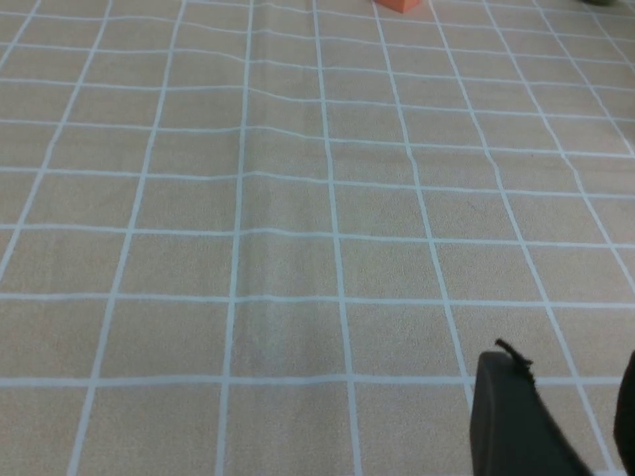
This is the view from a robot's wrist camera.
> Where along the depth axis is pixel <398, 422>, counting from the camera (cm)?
22.3 cm or so.
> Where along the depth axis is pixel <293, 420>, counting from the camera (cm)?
21.9 cm or so.
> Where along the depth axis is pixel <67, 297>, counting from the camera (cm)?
24.9 cm or so.
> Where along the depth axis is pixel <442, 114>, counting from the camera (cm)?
37.3 cm or so.
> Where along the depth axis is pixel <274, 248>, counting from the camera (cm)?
27.8 cm or so.
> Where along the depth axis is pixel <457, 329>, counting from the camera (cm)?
25.5 cm or so.
